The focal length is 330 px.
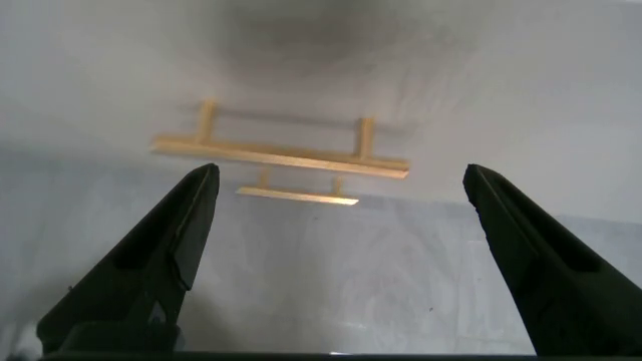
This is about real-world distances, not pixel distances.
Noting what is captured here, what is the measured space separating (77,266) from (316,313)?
0.436 meters

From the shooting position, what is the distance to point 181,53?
7.04 inches

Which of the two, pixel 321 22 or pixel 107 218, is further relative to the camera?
pixel 107 218

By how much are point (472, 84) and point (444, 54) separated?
3.4 centimetres

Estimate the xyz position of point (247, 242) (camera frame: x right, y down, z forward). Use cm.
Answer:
(-13.1, 11.4, 59.5)

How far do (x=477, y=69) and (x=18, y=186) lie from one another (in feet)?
2.602

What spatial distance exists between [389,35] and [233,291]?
0.532 metres

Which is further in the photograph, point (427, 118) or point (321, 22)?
point (427, 118)

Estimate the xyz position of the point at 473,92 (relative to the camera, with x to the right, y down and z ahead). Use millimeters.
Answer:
(90, -51, 190)

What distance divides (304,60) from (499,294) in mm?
605

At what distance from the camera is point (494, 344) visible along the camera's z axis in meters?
0.570

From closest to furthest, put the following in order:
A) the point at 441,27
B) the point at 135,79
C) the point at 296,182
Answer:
the point at 441,27, the point at 135,79, the point at 296,182

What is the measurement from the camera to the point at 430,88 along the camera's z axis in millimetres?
191

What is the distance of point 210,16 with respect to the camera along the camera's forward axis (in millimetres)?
146

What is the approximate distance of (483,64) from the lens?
0.540 feet

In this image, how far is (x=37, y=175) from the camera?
2.026 ft

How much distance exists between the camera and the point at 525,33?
14.1cm

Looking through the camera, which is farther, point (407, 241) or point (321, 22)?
point (407, 241)

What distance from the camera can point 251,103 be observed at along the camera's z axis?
0.755 ft

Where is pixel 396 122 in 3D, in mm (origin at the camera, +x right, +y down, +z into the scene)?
(57, -42, 240)

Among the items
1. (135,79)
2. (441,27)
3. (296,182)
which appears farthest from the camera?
(296,182)

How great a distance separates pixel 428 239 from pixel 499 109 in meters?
0.443

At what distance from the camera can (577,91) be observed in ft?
0.591
